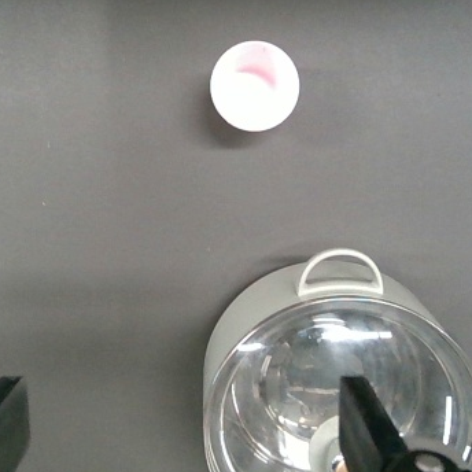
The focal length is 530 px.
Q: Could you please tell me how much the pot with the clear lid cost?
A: I'm sorry, but I can't tell the pot's price from a photo.
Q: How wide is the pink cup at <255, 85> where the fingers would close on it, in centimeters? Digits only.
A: 8.5
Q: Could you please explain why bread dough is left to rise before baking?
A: Rising lets the yeast produce gas, which makes the bread light and airy.
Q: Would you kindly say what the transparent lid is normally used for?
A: Covering food while it cooks
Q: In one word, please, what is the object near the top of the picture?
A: Cup
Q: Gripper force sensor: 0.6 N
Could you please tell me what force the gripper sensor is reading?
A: It reads 0.6 N
